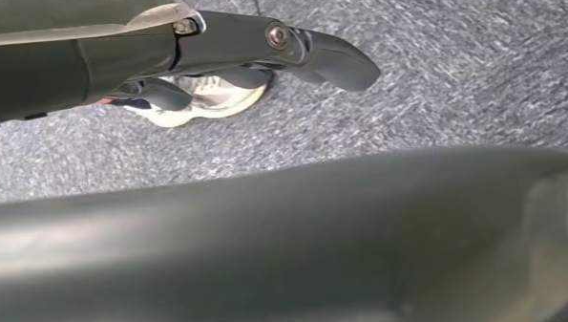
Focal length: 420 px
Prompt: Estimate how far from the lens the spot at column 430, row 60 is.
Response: The camera is 613 mm from the spot at column 430, row 60.

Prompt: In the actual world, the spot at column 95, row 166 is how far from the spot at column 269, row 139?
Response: Roughly 485 mm.

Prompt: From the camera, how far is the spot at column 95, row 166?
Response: It's about 951 mm away.

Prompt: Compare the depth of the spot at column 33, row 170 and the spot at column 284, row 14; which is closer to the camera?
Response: Closer: the spot at column 284, row 14

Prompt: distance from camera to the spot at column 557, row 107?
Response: Roughly 537 mm.

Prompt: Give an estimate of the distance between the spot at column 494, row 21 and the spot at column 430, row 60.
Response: My estimate is 90 mm.

